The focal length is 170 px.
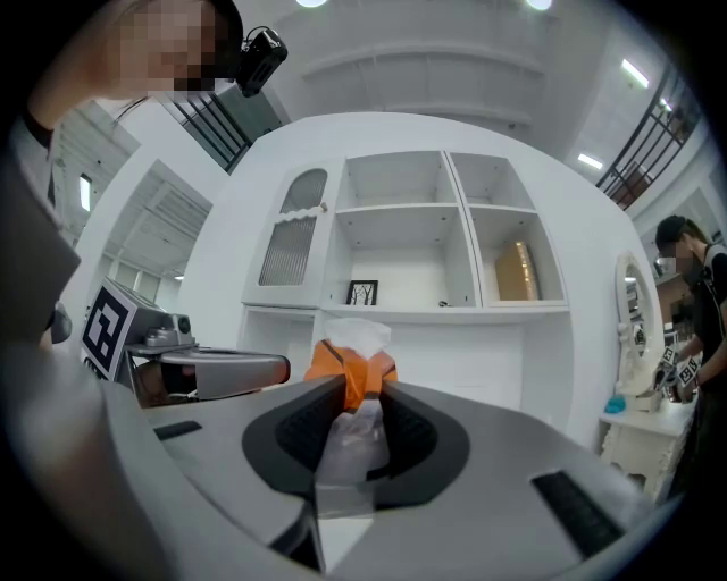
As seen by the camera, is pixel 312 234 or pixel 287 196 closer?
pixel 312 234

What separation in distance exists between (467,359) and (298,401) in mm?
620

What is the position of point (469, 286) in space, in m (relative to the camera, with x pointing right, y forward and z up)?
(0.268, 0.393, 0.006)

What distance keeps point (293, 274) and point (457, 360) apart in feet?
1.969

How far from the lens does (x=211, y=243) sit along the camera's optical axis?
1091 mm

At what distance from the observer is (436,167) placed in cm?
58.5

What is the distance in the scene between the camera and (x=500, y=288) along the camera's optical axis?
1.793 feet

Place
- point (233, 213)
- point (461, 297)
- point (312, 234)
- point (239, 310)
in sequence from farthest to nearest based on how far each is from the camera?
point (233, 213), point (239, 310), point (312, 234), point (461, 297)

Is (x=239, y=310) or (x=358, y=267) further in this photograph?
(x=239, y=310)

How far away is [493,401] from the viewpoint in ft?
1.451

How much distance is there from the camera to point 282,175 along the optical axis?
1.109 meters

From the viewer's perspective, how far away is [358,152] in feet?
3.218

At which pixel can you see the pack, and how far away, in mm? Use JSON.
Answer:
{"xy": [352, 367], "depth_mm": 105}

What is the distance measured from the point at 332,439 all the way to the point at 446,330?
1.879ft

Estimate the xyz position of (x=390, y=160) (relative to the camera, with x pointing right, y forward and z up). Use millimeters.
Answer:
(107, 592, 520)

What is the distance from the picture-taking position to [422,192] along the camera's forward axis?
724 mm

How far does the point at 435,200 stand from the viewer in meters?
0.705

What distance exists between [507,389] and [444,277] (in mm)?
474
